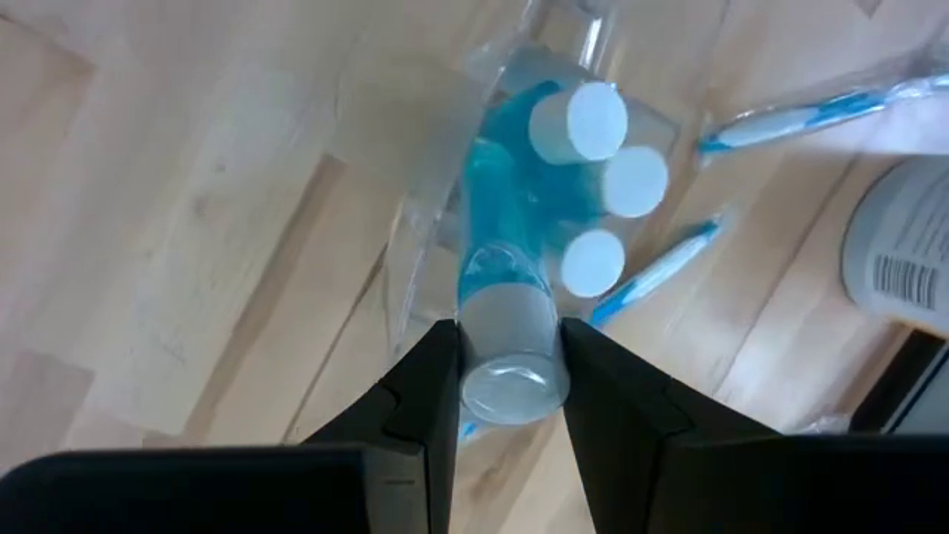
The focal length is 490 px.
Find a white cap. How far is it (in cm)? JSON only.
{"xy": [579, 128], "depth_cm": 13.7}
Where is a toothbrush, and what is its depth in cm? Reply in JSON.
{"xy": [673, 260], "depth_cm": 26.5}
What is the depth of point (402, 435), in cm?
6.0
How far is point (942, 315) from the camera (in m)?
0.26
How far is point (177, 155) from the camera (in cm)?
20.0
